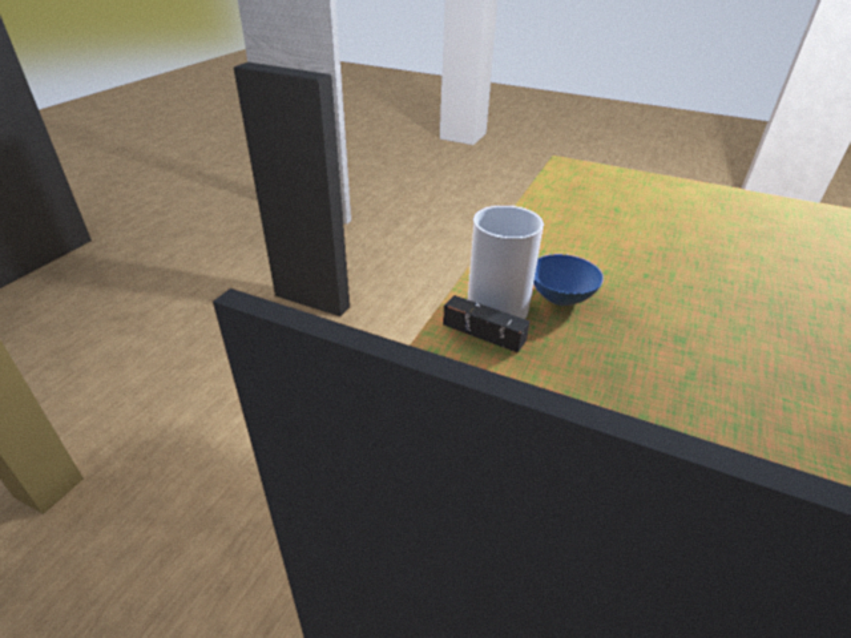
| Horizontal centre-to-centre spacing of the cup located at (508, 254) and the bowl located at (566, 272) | 113 millimeters |
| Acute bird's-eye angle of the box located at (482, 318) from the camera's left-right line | 30 deg |
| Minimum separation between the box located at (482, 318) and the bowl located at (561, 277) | 79 millimeters |
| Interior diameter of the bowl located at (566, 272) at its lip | 113 millimeters |
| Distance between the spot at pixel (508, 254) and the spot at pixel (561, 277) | 202 millimeters |
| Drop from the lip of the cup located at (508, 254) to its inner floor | 150 millimeters |
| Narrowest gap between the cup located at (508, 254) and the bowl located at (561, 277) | 7 millimeters |
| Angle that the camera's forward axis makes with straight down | 52 deg |
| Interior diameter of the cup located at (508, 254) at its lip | 93 millimeters |
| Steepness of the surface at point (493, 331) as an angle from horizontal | 89 deg |
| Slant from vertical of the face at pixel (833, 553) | 0 deg |
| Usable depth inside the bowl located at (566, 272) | 46 millimeters |
